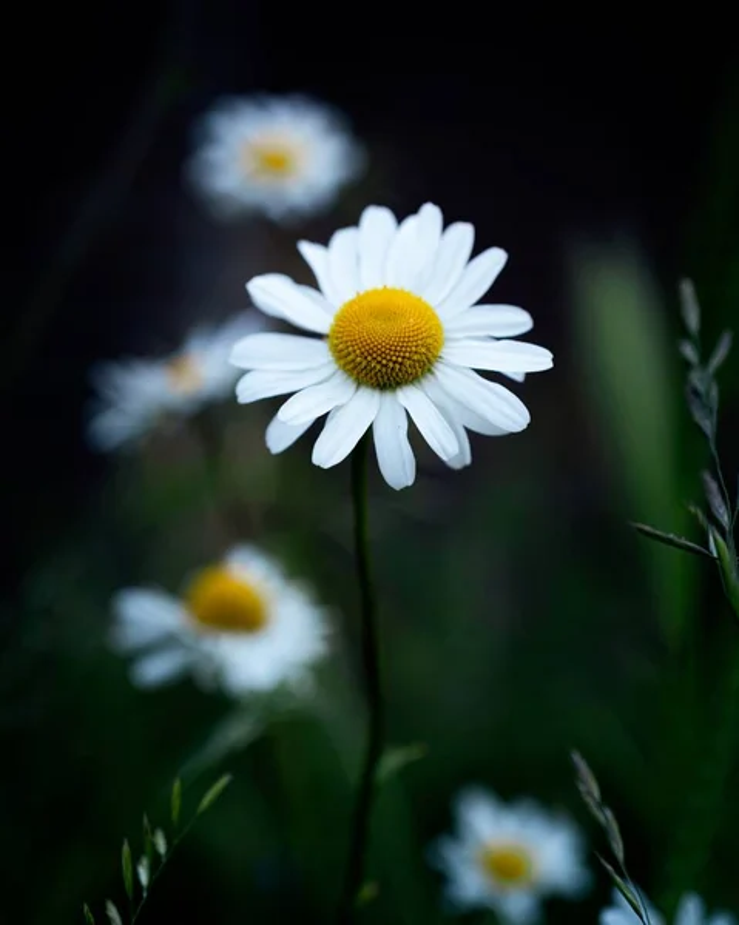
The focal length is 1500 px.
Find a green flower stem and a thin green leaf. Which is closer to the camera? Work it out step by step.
Green flower stem: pixel (371, 686), depth ≈ 21.2 cm
Thin green leaf: pixel (671, 540), depth ≈ 18.2 cm
Compare the depths: 18.2 < 21.2
Closer: thin green leaf
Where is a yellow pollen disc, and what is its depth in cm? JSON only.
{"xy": [386, 338], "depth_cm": 20.9}
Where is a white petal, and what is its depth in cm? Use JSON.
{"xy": [499, 355], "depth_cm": 21.0}
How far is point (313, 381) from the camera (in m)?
0.212
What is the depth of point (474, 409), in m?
0.205
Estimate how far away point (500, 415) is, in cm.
20.2
